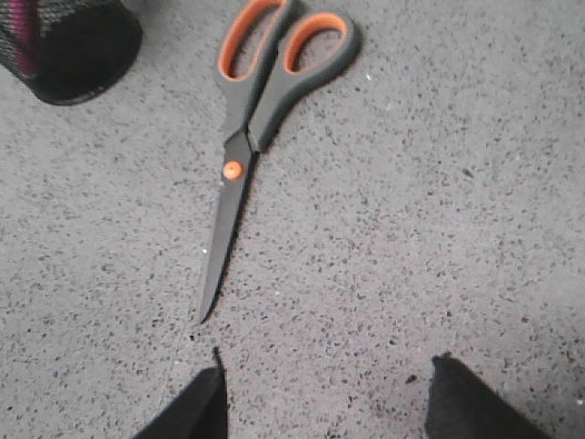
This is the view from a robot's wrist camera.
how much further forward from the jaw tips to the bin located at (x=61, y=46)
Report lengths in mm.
~245 mm

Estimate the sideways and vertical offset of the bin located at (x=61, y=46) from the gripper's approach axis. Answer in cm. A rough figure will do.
left 15 cm, up 7 cm

